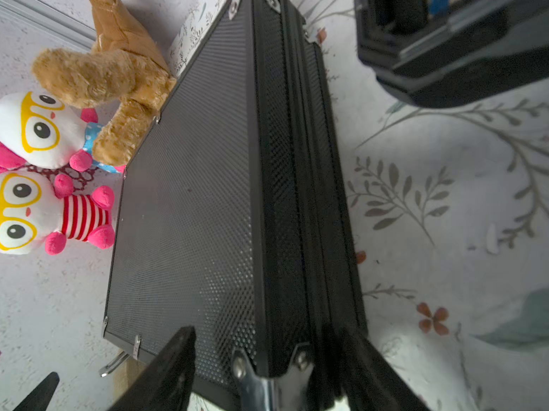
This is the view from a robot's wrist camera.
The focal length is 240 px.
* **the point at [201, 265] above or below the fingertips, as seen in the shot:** Above.
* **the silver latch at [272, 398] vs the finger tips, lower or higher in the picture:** Lower.
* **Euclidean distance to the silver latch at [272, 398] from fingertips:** 20 mm.
